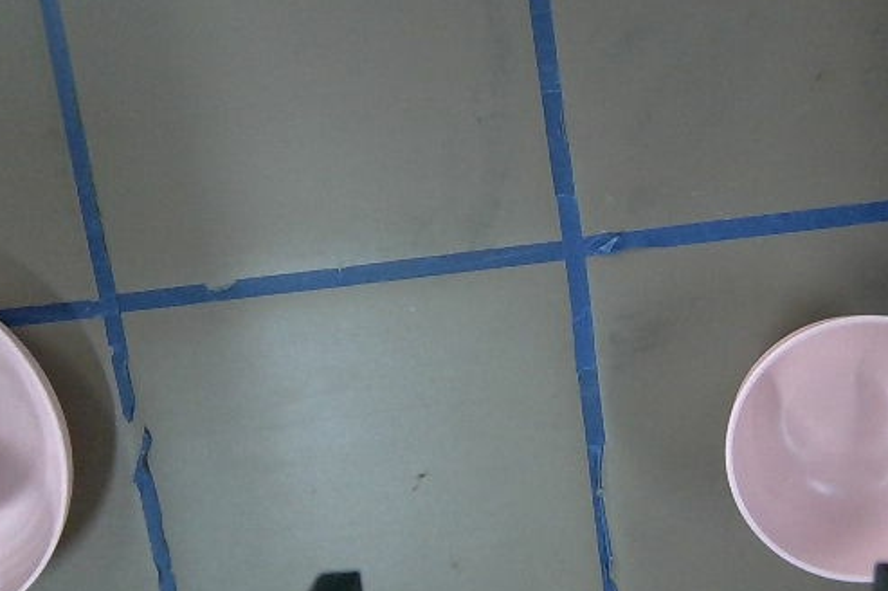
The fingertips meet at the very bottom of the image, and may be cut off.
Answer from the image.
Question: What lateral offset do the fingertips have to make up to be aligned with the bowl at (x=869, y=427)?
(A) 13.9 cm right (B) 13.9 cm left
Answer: A

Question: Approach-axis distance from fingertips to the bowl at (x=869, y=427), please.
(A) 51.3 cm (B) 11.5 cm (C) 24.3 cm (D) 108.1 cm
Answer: C

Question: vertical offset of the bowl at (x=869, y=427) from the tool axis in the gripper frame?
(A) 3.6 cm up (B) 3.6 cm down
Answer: B

